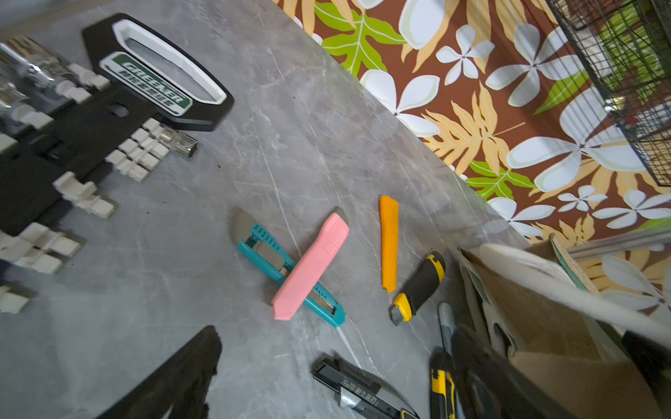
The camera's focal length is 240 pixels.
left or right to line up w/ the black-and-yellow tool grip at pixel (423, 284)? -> Right
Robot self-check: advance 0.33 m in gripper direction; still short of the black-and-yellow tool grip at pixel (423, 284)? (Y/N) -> N
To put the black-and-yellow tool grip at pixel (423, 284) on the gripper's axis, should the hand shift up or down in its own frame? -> Down
